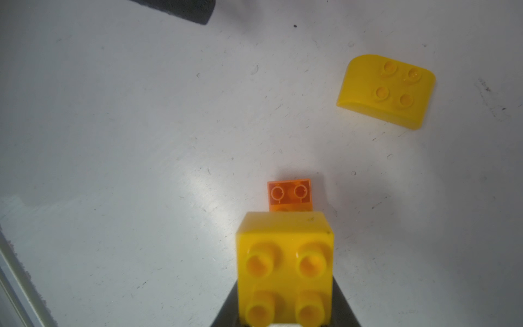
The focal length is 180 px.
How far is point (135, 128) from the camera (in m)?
0.161
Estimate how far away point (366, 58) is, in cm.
12.2
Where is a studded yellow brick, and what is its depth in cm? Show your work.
Location: (387, 87)
Edges: (345, 76), (428, 102)
Size in the image = √((428 - 345)² + (102 - 76)²) = 87 px
Real size ≈ 5.9 cm
Distance = focal length · real size / size in the image = 180 · 5.9 / 87 = 12.2 cm
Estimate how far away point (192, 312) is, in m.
0.157
